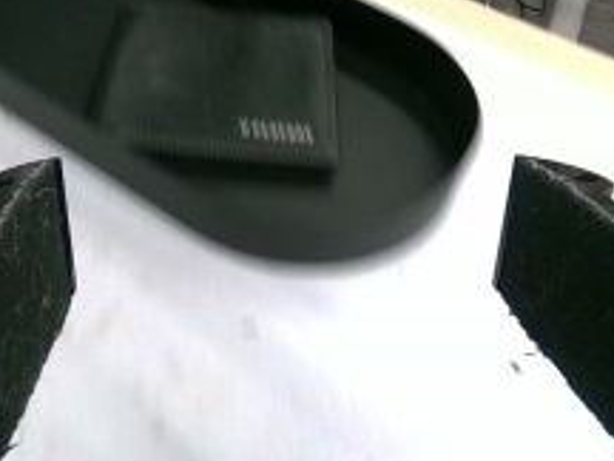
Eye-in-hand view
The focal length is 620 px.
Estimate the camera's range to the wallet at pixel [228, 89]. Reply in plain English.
The z-distance from the camera to the wallet at pixel [228, 89] is 0.277 m.
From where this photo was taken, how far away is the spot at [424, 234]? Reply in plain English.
The spot at [424, 234] sits 0.268 m from the camera.
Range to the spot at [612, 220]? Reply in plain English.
The estimated depth of the spot at [612, 220] from the camera is 0.092 m.
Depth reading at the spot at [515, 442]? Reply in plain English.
From the lens, the spot at [515, 442] is about 0.218 m away.
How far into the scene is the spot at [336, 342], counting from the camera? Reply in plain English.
Looking through the camera, the spot at [336, 342] is about 0.229 m away.
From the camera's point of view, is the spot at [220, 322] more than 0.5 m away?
no
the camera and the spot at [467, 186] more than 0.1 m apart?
yes
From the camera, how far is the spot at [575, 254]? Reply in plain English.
The distance between the lens and the spot at [575, 254] is 0.099 m.
